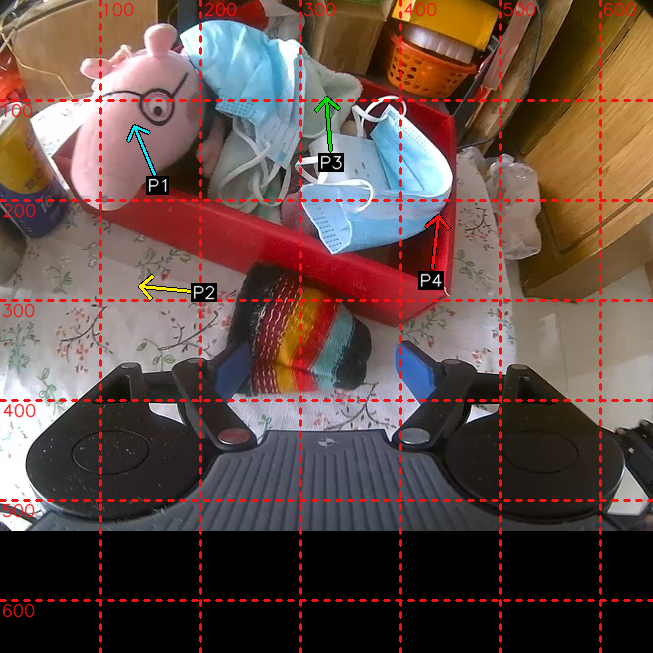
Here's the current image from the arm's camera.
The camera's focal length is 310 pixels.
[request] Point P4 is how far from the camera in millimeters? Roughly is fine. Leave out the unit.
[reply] 185
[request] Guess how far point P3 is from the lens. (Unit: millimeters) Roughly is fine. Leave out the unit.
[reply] 182
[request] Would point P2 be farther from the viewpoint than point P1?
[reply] yes
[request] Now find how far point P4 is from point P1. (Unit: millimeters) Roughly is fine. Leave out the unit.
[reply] 180
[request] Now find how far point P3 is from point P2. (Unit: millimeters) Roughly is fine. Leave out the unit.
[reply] 183
